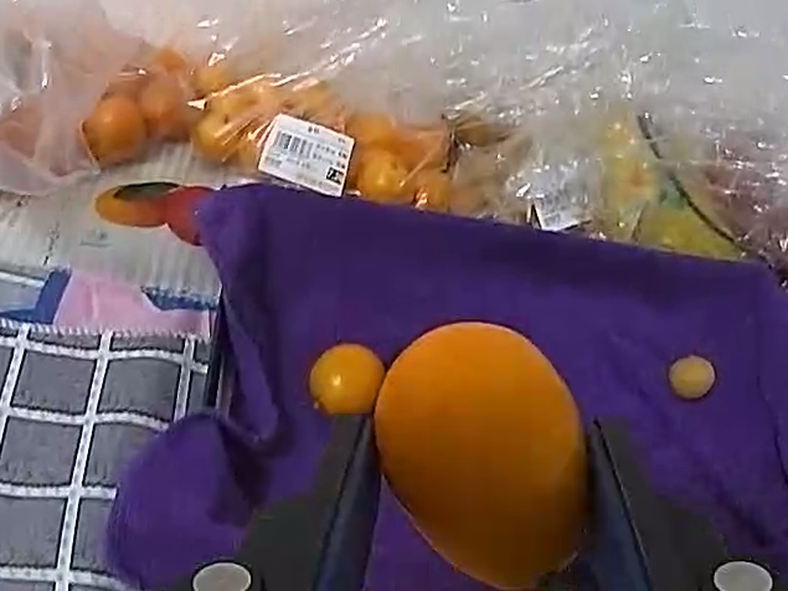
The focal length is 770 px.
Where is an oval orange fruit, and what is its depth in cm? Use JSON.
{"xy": [480, 442], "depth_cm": 10.7}
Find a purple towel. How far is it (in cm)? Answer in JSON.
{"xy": [315, 273], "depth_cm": 39.8}
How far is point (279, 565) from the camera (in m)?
0.08
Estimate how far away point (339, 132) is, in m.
0.45
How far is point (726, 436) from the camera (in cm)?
39.9
